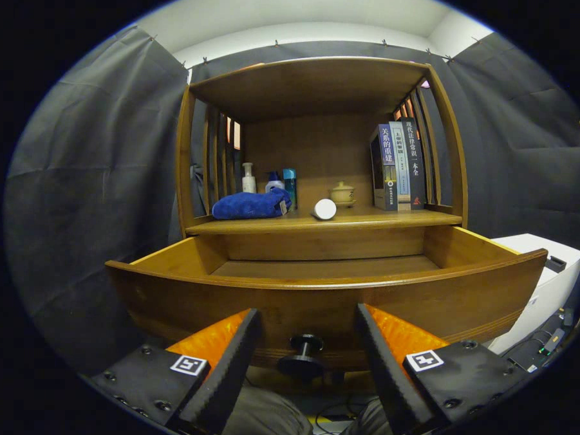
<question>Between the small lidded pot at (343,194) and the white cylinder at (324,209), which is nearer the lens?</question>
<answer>the white cylinder</answer>
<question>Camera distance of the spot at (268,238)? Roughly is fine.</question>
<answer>54 centimetres</answer>
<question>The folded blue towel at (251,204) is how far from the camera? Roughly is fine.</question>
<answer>54 centimetres</answer>
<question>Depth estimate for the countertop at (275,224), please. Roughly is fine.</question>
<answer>42 centimetres</answer>
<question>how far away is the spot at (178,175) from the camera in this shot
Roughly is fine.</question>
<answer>44 centimetres</answer>
